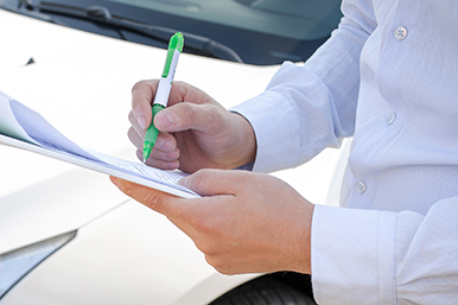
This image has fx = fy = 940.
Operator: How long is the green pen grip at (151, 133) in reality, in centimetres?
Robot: approx. 5.8 centimetres
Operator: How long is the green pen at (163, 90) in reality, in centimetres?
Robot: approx. 14.2 centimetres
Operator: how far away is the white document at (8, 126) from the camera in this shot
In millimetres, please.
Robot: approx. 777 millimetres
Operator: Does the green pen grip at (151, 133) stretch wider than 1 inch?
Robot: no
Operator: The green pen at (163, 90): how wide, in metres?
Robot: approx. 0.013 metres
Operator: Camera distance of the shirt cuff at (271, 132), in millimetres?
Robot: approx. 1022 millimetres
